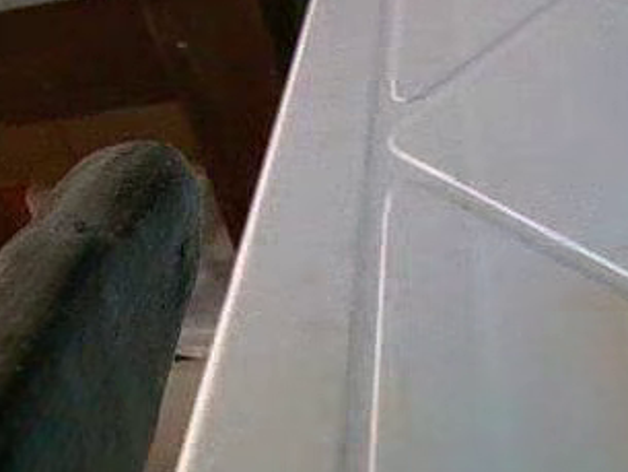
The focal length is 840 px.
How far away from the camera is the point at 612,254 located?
0.508 ft

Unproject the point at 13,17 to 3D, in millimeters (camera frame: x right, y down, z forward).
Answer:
(-148, -109, 424)

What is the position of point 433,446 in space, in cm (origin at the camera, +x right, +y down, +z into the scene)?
(1.9, 3.2, 13.2)

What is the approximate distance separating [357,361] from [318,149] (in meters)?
0.075

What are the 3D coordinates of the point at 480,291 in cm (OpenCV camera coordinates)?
(3.1, 1.0, 15.6)

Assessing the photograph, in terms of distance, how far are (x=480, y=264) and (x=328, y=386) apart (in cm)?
3.9

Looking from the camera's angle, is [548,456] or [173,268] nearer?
[173,268]

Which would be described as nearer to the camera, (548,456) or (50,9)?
(548,456)

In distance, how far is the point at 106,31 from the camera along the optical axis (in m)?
0.428

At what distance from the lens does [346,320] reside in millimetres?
159

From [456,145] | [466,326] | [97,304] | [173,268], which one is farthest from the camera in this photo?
[456,145]

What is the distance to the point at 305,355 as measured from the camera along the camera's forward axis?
0.155m

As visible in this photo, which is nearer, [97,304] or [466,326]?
[97,304]

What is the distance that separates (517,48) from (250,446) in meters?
0.141

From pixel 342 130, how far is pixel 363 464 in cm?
10.4

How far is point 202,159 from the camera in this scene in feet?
1.589

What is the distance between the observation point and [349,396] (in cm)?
14.5

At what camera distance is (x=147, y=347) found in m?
0.088

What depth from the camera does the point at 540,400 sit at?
0.134 m

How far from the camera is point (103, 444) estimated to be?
7.7 centimetres

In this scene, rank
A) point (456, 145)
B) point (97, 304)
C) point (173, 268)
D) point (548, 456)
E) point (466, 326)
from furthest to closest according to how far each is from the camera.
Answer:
point (456, 145)
point (466, 326)
point (548, 456)
point (173, 268)
point (97, 304)

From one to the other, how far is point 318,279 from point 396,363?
30 mm

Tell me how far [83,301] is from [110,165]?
0.026 meters
